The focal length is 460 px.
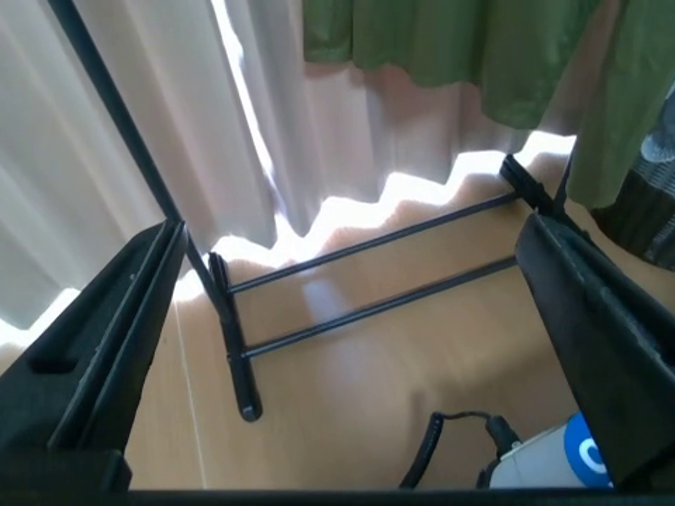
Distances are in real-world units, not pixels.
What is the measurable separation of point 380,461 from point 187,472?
13.11 inches

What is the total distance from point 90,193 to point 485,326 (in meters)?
0.796

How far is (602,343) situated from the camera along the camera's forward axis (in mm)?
118

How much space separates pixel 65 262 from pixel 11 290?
0.465 feet

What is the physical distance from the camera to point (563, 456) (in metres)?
0.485

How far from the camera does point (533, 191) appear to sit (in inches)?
41.68

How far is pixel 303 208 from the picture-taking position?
1.009 meters

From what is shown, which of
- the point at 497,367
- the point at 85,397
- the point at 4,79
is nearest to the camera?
the point at 85,397

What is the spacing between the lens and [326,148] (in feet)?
3.143

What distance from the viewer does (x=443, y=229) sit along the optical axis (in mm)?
1043

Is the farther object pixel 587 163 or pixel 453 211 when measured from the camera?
pixel 453 211

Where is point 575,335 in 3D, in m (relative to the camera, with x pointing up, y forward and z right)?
(-0.023, 0.129, 0.065)

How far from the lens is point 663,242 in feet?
2.925

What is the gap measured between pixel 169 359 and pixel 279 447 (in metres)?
0.296

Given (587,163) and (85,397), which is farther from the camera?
(587,163)

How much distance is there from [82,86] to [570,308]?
74.0 cm

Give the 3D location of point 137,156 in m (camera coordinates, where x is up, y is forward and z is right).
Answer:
(0.125, 0.584, -0.259)

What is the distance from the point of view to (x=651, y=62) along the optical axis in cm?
52.7

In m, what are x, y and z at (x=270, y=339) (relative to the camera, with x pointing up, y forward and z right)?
(-0.172, 0.920, -0.135)

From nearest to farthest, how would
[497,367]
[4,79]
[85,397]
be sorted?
1. [85,397]
2. [4,79]
3. [497,367]

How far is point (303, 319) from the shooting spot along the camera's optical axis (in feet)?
3.092

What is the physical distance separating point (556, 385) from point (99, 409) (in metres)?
0.871

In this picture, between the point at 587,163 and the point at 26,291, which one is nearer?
the point at 587,163
